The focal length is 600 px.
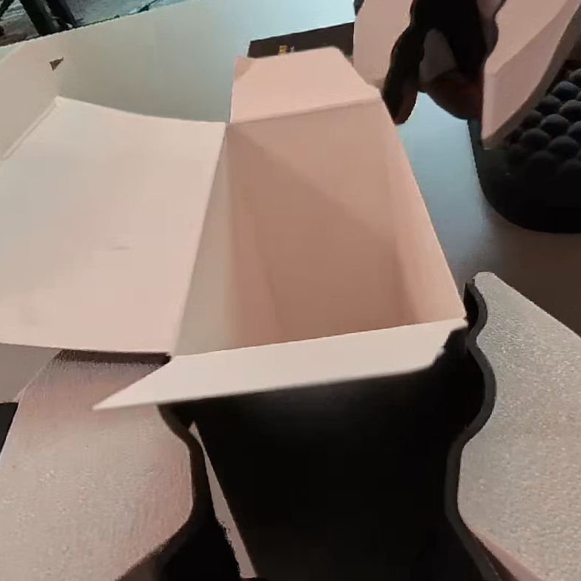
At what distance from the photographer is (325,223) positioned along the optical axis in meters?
0.153

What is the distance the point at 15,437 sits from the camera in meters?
0.086

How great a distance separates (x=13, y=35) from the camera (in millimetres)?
3719

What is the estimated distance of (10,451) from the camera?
0.273ft

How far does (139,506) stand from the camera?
7.4 cm

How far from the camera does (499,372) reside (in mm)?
92
